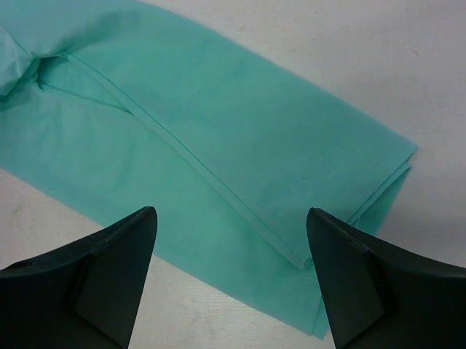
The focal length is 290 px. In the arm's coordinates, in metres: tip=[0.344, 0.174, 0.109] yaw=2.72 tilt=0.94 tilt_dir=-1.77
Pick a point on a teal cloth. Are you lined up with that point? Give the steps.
Teal cloth: at (133, 108)
Spot straight below the gripper: (262, 199)
Error right in the picture: about -0.133 m
Error up in the picture: about 0.091 m
Picture right, in the arm's axes = (cos(yaw), sin(yaw)) = (cos(2.72), sin(2.72)) = (-0.912, 0.409)
Picture up, in the arm's axes = (-sin(yaw), cos(yaw)) = (-0.409, -0.912)
Move = error right * picture right + error up * picture up = -0.133 * (-0.912, 0.409) + 0.091 * (-0.409, -0.912) = (0.084, -0.137) m
Target = tip + move = (0.344, 0.174) + (0.084, -0.137) = (0.428, 0.037) m
Distance to move = sqrt(0.084^2 + (-0.137)^2) = 0.161 m
Lined up (within 0.02 m)? 0.161 >= 0.02, so no
